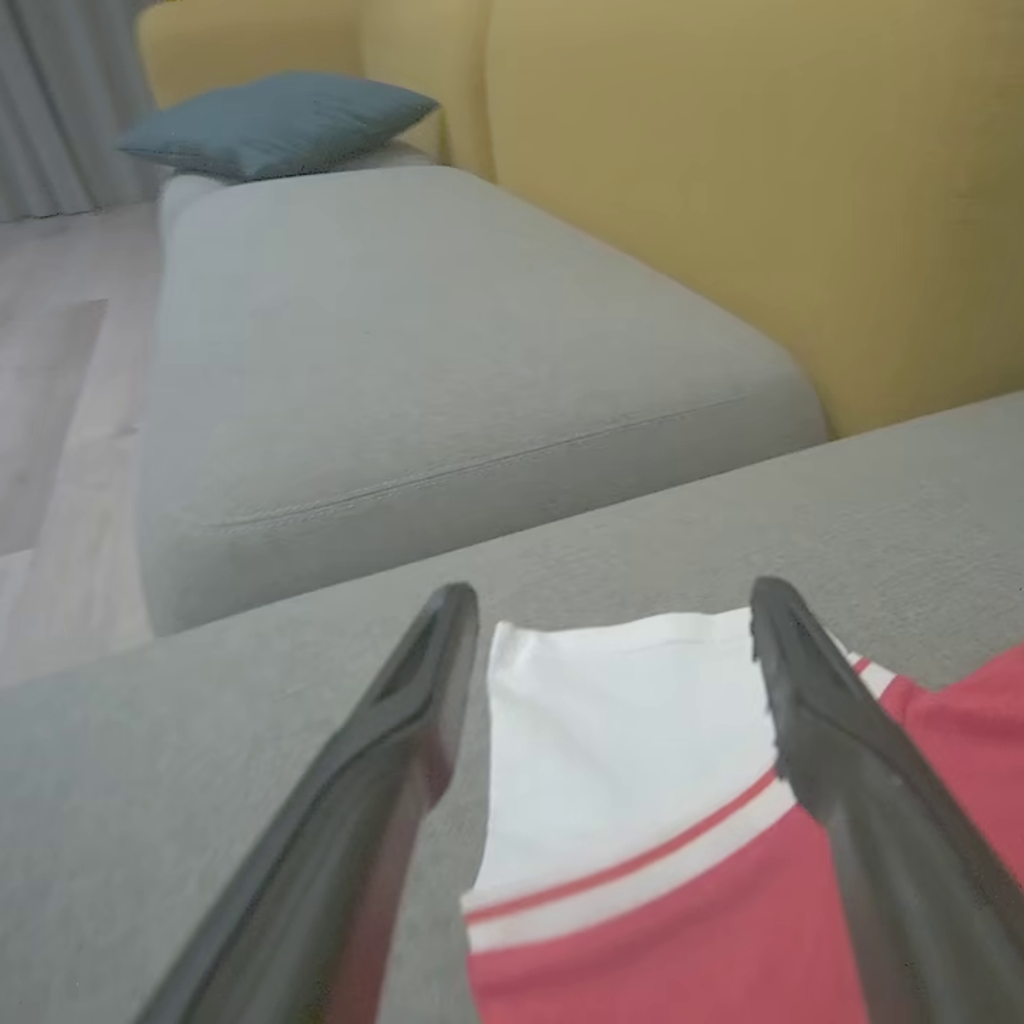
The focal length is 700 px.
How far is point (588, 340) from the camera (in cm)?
59.1
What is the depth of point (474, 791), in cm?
23.2
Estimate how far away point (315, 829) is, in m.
0.068
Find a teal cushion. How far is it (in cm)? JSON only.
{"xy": [275, 120], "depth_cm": 127.7}
